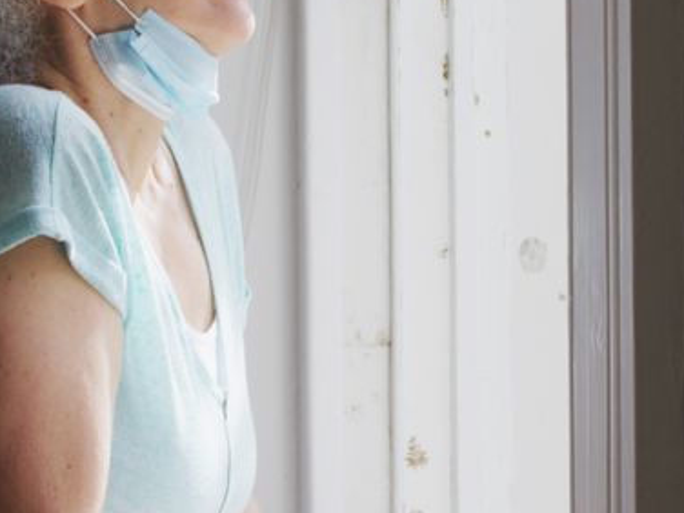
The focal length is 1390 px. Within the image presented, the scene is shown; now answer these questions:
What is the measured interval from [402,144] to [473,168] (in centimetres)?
8

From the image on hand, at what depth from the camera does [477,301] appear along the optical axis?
142 cm

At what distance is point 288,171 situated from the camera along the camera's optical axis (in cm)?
149

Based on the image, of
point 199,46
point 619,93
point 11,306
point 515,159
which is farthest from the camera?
point 515,159

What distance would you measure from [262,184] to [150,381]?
57 cm

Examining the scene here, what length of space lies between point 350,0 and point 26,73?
0.46m

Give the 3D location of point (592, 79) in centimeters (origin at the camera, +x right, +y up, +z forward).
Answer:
(13, 9, 69)

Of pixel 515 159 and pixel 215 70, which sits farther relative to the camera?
pixel 515 159

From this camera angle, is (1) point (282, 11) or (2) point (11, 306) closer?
(2) point (11, 306)

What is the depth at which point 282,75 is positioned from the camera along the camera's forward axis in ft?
4.85

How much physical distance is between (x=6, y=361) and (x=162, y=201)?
14.2 inches

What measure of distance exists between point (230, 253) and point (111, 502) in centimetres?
31

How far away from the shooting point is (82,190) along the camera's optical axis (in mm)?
881

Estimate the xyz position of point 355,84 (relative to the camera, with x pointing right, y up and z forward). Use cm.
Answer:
(1, 18, 148)

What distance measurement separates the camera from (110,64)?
3.48 feet

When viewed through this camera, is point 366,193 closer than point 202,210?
No

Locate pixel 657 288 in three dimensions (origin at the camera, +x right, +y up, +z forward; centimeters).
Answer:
(15, -2, 66)

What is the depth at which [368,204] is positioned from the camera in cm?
149

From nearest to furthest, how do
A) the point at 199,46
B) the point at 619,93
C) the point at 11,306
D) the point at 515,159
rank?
1. the point at 619,93
2. the point at 11,306
3. the point at 199,46
4. the point at 515,159

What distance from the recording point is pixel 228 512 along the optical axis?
108 centimetres

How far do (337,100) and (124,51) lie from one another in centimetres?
44

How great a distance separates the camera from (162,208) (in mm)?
1161

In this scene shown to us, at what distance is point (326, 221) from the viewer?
1475 mm
